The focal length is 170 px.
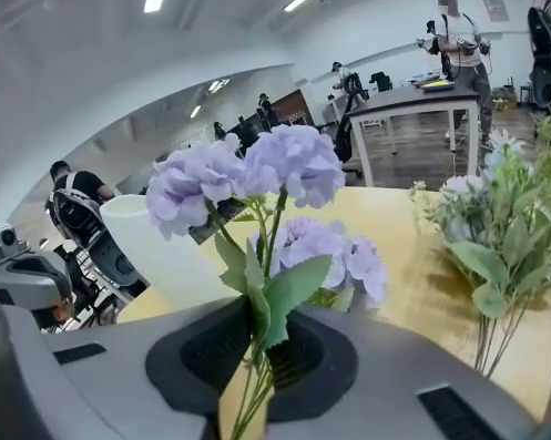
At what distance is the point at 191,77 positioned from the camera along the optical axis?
7.538 ft

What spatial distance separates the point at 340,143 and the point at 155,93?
119.59 inches

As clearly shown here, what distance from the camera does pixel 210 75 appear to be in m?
2.52

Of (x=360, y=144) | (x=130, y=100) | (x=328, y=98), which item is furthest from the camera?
(x=328, y=98)

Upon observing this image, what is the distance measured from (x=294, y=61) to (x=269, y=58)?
3.705ft

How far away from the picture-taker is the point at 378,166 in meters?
1.90

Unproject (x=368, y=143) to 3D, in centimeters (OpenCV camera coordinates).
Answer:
(165.6, -131.2, 263.7)

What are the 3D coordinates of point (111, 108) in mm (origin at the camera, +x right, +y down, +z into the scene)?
(-2548, -1785, 1594)

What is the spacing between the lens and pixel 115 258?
1006 millimetres

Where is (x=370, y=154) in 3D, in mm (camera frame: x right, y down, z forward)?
(1432, -949, 2263)

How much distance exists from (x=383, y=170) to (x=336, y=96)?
375.9 cm

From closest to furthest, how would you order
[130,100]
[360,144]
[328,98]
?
[360,144]
[130,100]
[328,98]

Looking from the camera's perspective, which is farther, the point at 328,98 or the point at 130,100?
the point at 328,98

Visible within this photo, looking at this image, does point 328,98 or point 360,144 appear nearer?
point 360,144

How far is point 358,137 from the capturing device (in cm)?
108.1

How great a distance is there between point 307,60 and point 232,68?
2.57 m

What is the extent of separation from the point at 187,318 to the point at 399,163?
94.01 inches

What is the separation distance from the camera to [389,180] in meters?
1.60

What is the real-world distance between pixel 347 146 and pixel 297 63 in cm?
466.1

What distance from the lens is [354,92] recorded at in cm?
117.9

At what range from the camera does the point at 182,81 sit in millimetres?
2221

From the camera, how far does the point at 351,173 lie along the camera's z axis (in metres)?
2.05

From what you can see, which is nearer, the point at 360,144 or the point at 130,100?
the point at 360,144
